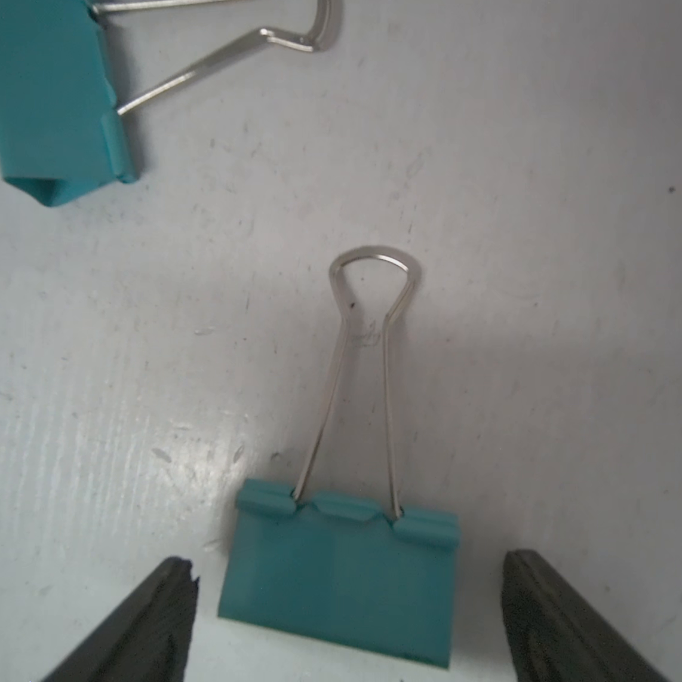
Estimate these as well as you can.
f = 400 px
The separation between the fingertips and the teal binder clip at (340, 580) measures 0.008 m.
